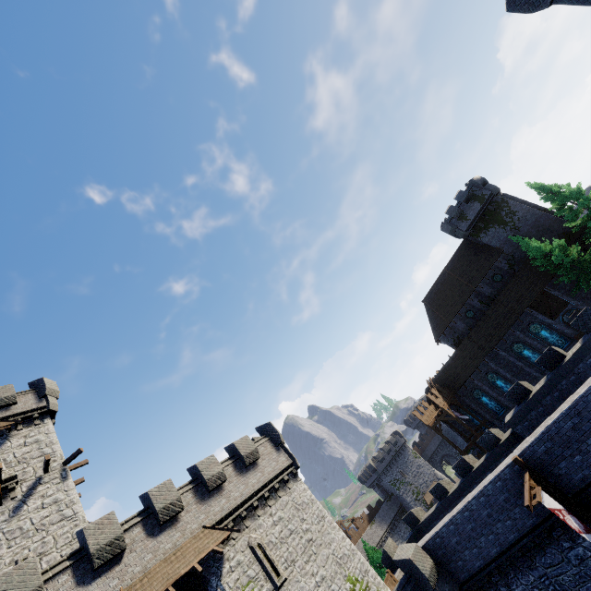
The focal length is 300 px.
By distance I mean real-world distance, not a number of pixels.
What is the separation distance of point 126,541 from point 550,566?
22.3 meters

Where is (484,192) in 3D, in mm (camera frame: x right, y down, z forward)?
(25363, -13829, 39688)

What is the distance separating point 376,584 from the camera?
57.9 feet

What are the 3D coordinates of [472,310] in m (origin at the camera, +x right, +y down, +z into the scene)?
(25.04, 2.16, 41.84)

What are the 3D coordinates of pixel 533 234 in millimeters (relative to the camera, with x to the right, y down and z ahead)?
(29975, -7741, 37250)

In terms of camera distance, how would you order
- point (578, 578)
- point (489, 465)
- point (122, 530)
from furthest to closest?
point (489, 465)
point (578, 578)
point (122, 530)

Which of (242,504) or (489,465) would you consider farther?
(489,465)

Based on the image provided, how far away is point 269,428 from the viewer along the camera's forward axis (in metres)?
23.5

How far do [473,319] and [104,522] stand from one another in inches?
1756

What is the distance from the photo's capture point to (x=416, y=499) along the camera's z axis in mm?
59938

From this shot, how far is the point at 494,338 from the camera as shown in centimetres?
3769

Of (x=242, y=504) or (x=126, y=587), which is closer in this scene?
(x=126, y=587)

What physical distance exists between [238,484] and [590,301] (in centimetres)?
3991

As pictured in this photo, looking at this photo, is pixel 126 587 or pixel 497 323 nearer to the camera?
pixel 126 587

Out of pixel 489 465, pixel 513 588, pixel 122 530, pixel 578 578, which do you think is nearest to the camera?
pixel 122 530

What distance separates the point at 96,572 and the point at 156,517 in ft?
9.63

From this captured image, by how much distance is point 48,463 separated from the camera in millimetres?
19844

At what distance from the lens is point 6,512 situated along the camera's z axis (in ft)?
58.3

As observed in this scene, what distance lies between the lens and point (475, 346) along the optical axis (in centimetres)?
3966

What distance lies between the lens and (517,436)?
63.8ft

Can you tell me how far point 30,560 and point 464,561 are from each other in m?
22.8

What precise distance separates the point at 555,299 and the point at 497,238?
10220mm

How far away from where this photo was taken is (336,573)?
56.7 ft
